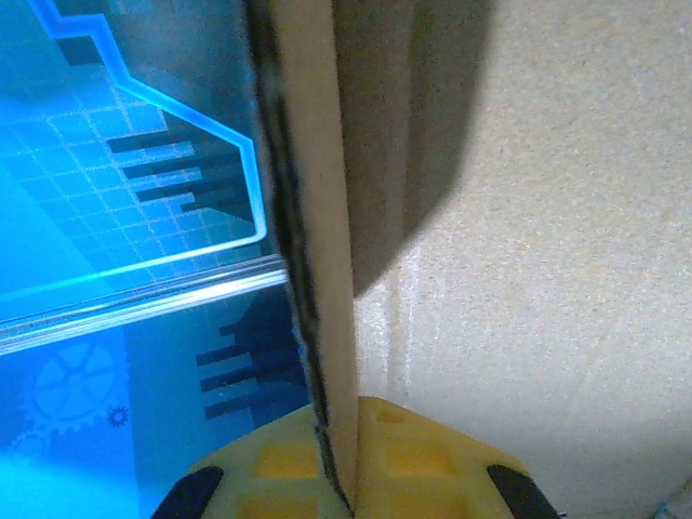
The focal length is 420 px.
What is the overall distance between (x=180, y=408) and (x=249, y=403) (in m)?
0.105

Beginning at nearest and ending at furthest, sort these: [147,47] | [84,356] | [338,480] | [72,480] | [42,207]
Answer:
[338,480], [147,47], [42,207], [72,480], [84,356]

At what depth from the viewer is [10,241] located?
0.536 metres

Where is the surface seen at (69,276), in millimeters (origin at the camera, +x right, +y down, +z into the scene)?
(-416, 19, 627)

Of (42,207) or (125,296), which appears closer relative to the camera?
(42,207)

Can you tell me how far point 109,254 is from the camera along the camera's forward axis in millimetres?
616

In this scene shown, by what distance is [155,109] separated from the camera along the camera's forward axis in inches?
17.53

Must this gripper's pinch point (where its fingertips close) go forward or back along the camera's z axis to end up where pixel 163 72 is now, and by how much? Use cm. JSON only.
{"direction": "forward", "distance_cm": 32.1}

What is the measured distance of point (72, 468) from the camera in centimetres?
59.6

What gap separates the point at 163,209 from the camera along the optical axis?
0.574 meters

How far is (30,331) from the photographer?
0.664 meters

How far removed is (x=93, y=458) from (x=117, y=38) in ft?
1.833

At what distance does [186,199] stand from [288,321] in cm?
27.2

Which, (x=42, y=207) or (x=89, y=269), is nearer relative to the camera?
(x=42, y=207)

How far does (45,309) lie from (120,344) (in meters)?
0.130

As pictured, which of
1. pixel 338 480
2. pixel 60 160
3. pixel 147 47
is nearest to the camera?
pixel 338 480

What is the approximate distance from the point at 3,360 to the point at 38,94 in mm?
480

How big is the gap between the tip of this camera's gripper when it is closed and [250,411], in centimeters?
61.2

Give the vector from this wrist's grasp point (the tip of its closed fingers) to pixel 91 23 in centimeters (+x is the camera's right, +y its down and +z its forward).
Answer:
(-22.0, -24.0, 26.5)

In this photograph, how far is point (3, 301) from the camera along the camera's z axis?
628 millimetres

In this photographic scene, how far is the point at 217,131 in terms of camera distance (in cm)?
49.2

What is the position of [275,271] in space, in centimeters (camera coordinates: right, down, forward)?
(-12.7, 1.4, 74.1)

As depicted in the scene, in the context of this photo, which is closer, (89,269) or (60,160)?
(60,160)

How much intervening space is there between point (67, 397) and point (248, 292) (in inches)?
12.44

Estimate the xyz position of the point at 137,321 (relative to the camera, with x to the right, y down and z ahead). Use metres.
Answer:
(-0.354, 0.098, 0.711)

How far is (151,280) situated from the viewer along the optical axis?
0.704 m

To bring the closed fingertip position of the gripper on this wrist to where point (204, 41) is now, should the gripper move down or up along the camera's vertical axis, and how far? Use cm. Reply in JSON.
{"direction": "up", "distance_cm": 24.7}
